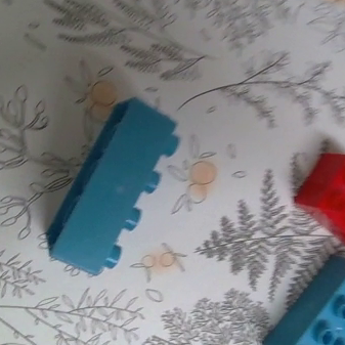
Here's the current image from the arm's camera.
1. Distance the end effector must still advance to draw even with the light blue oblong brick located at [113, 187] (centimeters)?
Around 5.7cm.
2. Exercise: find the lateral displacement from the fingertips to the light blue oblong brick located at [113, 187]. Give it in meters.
0.023m to the left.
